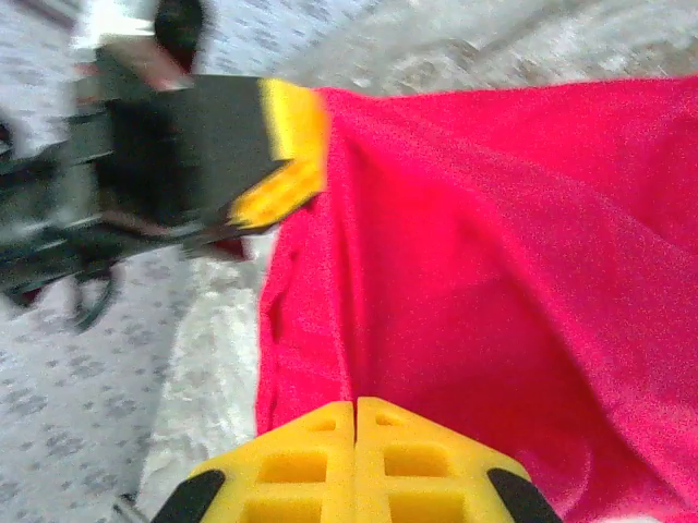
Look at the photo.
* **3D dist the surface at x=157, y=243 to the shirt seen at x=492, y=251:** 148 mm
* **extra depth of the surface at x=304, y=409 over the surface at x=125, y=223:** 273 mm
* **depth offset the surface at x=650, y=213 relative to the shirt seen at x=492, y=251:** 69 mm
* **front-most of the surface at x=562, y=434, the surface at x=157, y=243:** The surface at x=157, y=243
* **distance from camera to the surface at x=201, y=36:** 219 mm
* **sensor-to-surface at x=651, y=385 distance:** 205 mm
* **range the surface at x=651, y=385 to the surface at x=650, y=213:** 117 mm
